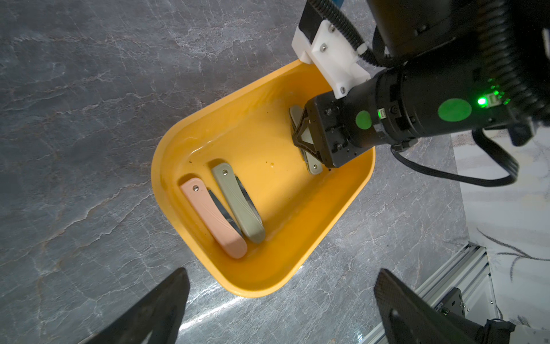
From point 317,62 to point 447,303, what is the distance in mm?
567

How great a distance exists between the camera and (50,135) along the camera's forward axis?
0.163 meters

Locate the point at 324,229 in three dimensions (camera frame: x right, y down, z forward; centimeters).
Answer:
(5.0, 6.1, 21.1)

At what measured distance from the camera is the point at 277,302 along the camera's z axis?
24.9 cm

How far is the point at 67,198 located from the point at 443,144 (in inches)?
28.21

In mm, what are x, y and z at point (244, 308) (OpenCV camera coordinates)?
(-41, 155, 229)

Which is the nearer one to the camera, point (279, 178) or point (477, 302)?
point (279, 178)

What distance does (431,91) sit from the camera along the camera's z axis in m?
0.118

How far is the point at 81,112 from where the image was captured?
173 mm

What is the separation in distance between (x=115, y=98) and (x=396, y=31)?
0.780 ft

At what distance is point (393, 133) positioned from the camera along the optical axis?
0.493 feet

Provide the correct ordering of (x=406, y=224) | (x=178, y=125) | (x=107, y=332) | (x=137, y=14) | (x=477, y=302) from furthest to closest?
(x=477, y=302) > (x=406, y=224) > (x=137, y=14) > (x=178, y=125) > (x=107, y=332)

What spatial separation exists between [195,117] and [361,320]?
37.6cm

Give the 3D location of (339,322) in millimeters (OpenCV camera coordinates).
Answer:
(94, 218, 294)

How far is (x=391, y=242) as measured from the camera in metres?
0.370

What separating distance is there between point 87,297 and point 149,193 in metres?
0.092

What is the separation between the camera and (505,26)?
0.087m

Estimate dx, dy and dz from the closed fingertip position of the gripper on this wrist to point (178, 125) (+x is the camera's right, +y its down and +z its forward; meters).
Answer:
(-0.079, -0.083, 0.054)

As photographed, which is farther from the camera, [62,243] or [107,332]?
[62,243]

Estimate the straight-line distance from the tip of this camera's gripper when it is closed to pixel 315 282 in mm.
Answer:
217

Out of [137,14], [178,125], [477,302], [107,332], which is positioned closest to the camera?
[107,332]

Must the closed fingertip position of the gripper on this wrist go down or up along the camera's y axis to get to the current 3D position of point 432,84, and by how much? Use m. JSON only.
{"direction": "up", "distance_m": 0.099}

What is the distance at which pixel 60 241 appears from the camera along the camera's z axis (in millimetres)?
161

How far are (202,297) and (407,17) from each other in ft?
0.905

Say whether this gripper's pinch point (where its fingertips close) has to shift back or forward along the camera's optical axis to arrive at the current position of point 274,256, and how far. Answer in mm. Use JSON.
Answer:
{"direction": "forward", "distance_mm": 117}

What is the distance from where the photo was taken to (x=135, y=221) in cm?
18.6

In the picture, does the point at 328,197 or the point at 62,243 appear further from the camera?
the point at 328,197
